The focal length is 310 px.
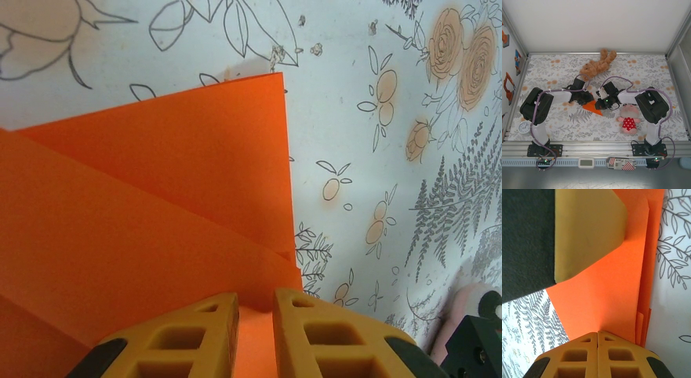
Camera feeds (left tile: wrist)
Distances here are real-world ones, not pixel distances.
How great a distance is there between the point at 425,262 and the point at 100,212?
18.8cm

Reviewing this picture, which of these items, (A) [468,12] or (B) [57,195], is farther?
(A) [468,12]

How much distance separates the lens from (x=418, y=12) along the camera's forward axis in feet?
0.357

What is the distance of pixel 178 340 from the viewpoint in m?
0.072

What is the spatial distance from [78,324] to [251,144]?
5.5 cm

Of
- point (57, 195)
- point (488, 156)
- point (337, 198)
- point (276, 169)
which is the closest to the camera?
point (57, 195)

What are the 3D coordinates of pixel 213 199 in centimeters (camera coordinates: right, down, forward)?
(-0.8, 0.3, 7.6)

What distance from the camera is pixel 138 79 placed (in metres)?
0.060

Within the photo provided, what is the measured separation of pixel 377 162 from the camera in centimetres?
12.0

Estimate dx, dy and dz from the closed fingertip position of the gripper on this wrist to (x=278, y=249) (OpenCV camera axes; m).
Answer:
(0.008, -0.017, 0.001)

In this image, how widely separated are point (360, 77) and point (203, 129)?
0.197 feet

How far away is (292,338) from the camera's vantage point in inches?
2.49

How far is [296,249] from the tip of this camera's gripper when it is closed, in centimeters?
2.4

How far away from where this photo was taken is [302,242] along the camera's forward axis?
10.6 cm

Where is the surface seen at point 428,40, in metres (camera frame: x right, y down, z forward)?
(0.069, -0.057, 0.118)

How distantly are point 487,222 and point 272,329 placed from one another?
23.5 centimetres

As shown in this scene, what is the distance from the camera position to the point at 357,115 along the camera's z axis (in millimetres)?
104

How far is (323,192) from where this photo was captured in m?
0.105

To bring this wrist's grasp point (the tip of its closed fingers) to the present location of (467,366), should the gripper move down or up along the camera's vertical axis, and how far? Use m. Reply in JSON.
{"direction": "down", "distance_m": 0.037}

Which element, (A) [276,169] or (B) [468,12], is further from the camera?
(B) [468,12]

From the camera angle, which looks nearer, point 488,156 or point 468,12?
point 468,12

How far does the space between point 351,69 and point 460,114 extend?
9.6 cm

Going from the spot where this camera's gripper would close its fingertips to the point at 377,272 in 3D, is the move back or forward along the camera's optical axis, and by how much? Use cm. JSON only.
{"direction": "forward", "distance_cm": 5.4}

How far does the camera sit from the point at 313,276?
0.379 feet

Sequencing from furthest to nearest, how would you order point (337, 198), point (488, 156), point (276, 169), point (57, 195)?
point (488, 156)
point (337, 198)
point (276, 169)
point (57, 195)

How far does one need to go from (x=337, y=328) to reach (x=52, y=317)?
0.199ft

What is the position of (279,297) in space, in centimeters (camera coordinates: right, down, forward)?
(0.9, 2.9, 8.3)
